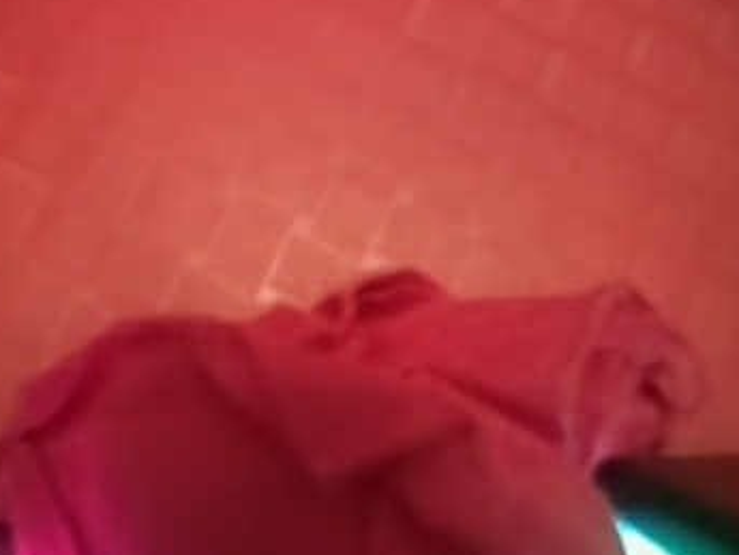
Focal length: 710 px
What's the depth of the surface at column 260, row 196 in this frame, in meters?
Approximately 0.105 m.
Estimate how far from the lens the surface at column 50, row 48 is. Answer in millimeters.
It's about 101 mm away.
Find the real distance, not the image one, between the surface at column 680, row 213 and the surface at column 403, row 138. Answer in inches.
It comes to 1.9 in.
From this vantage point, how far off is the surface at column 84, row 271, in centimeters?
Looks like 9.9 cm.
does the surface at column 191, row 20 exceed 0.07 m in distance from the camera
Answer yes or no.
Yes
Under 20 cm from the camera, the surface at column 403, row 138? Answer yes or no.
Yes
